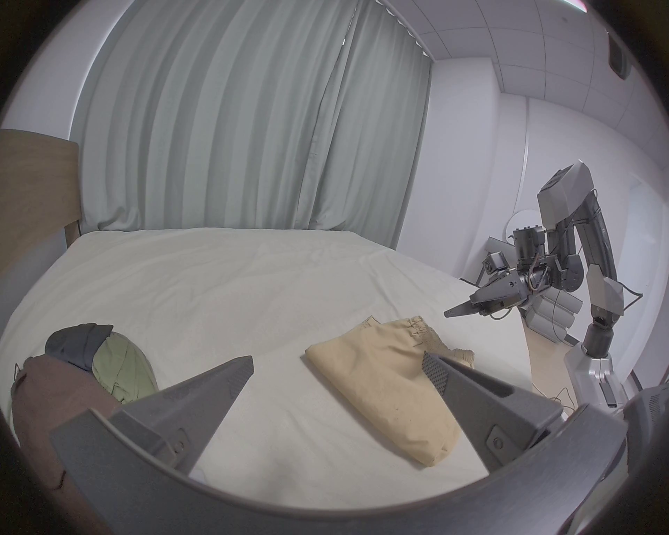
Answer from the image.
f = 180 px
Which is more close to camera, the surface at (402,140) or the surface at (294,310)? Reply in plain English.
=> From the camera's viewpoint, the closer of the surface at (402,140) and the surface at (294,310) is the surface at (294,310).
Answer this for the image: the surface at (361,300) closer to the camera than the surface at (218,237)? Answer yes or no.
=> Yes.
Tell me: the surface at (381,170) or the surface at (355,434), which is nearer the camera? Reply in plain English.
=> From the camera's viewpoint, the closer of the surface at (381,170) and the surface at (355,434) is the surface at (355,434).
